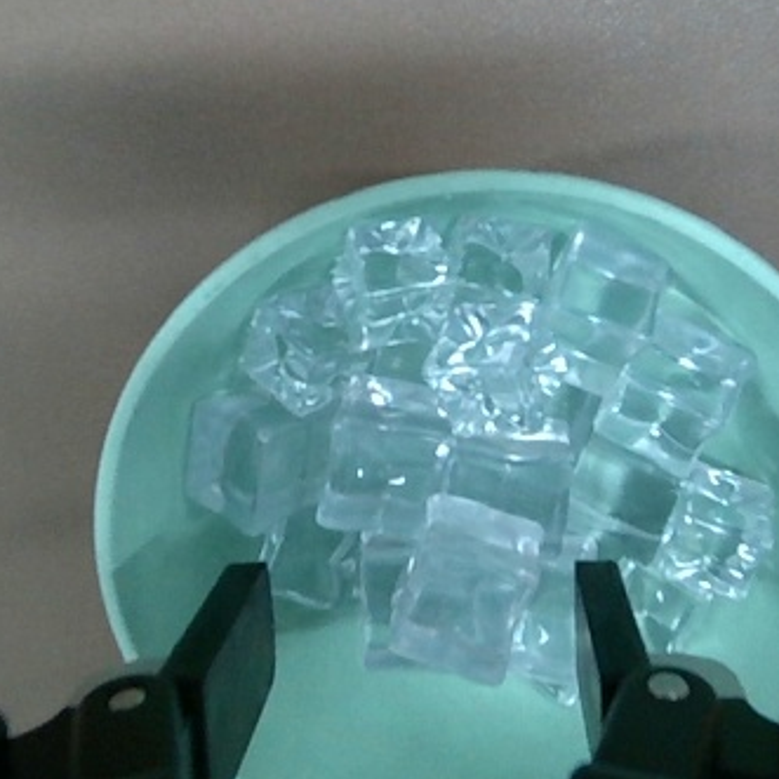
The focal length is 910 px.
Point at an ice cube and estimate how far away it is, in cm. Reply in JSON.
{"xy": [257, 457], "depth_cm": 17.2}
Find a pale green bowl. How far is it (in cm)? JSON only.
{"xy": [358, 751], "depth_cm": 18.1}
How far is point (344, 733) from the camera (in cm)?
18.2
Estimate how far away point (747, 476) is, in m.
0.18
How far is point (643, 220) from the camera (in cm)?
14.1
